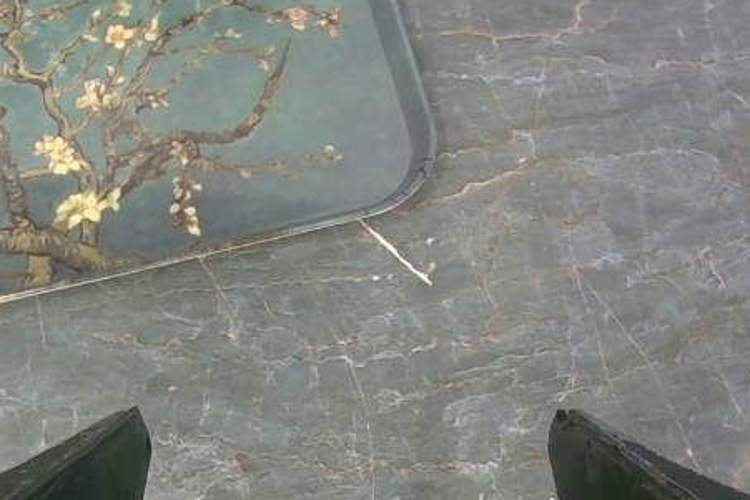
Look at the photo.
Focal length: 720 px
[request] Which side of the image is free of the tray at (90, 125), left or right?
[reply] right
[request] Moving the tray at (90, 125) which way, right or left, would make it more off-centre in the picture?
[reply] left
